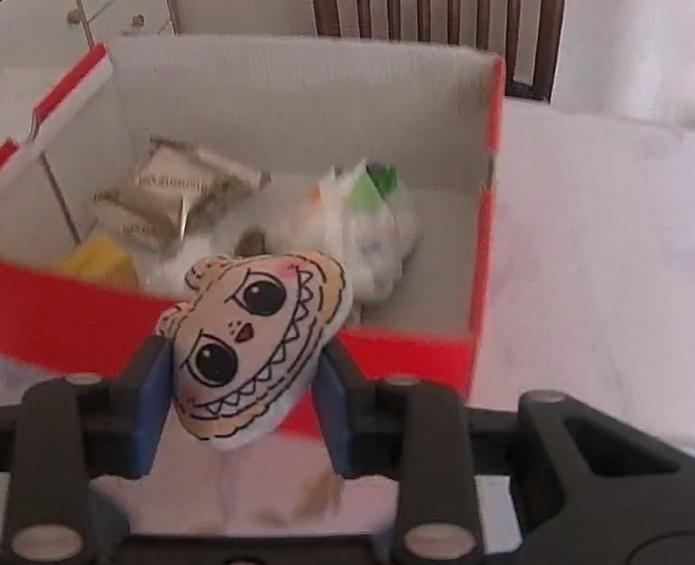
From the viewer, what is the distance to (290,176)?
1.571 ft

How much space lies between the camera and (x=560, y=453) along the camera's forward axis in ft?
0.262

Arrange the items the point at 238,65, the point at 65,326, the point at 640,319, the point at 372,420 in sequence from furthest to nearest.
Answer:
1. the point at 238,65
2. the point at 640,319
3. the point at 65,326
4. the point at 372,420

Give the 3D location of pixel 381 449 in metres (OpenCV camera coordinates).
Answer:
(0.006, 0.027, 0.104)

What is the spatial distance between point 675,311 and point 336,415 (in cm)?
33.9

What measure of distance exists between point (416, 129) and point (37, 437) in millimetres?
381

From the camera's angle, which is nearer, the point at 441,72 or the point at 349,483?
the point at 349,483

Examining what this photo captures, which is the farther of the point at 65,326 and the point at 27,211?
the point at 27,211

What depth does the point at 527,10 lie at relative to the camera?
3.481ft

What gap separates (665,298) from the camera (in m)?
0.389

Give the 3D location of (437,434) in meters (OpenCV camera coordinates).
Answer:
(0.012, 0.020, 0.087)

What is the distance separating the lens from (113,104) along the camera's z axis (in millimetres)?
455

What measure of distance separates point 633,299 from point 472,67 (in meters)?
0.175

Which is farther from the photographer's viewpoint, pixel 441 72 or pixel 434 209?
pixel 434 209

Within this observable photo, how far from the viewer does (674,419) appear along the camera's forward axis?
1.092 feet

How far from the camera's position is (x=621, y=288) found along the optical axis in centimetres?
39.7

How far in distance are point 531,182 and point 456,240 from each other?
0.275 ft

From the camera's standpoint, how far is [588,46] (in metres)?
1.162

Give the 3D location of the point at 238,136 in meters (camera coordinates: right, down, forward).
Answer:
(-0.078, -0.105, 0.466)

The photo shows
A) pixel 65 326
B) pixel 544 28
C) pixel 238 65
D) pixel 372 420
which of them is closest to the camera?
pixel 372 420

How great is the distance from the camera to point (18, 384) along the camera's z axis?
0.368 m

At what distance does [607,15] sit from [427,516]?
125.6 cm

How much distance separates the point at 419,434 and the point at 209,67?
39.4 centimetres
